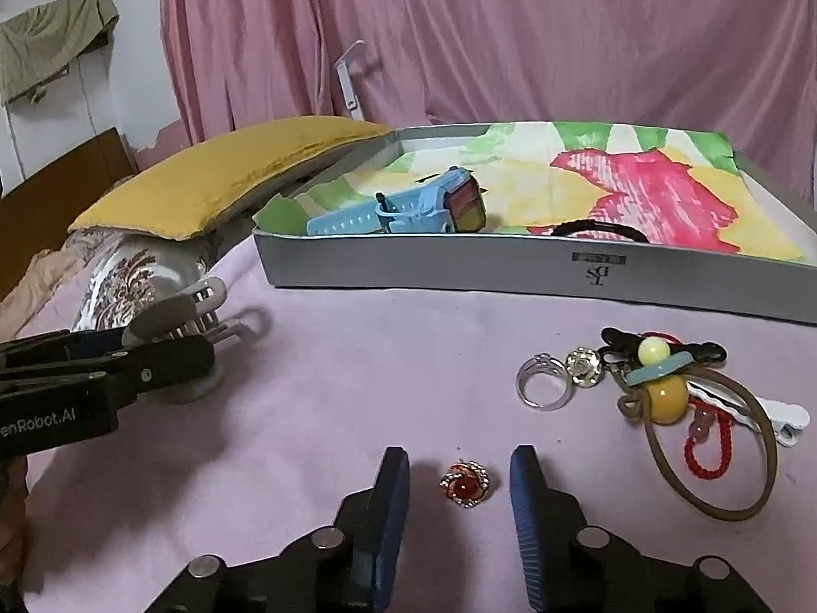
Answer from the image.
If the brooch is nudged a bit to the right in the camera view, does the horizontal gap between it and the white clip shrink?
Options: yes | no

yes

To check whether a tray fits between them, you run a ruler from the watch toward the white clip. Which way in the picture does it point, right or left?
Options: left | right

right

Pushing the box at (560, 281) from its right side in the image, would it travel toward the middle or the edge of the photo?
Options: the edge | the middle

the middle

